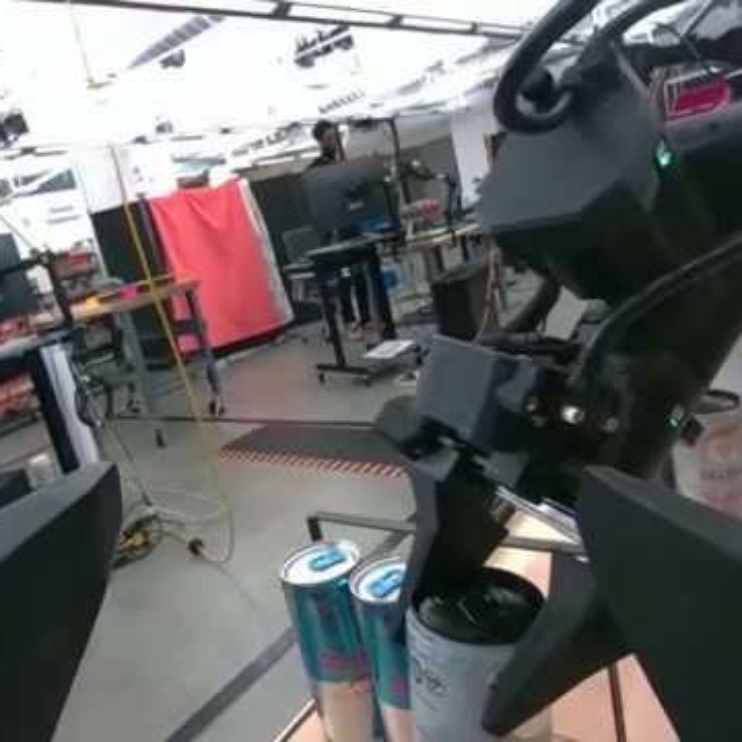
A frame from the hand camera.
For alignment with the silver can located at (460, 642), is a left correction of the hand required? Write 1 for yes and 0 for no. 0
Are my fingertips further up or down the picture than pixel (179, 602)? In the picture, the fingertips appear further up.
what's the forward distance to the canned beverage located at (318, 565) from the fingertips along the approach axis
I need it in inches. Close to 9.7 in.
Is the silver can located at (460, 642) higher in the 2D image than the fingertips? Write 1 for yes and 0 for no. 0.
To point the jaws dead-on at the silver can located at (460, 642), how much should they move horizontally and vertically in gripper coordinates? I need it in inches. Move the gripper 2.1 in right and 5.0 in down.
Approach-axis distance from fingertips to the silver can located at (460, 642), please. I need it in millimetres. Estimated 108 mm.
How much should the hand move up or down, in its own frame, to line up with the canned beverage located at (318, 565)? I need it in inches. The gripper should go 7.5 in down.
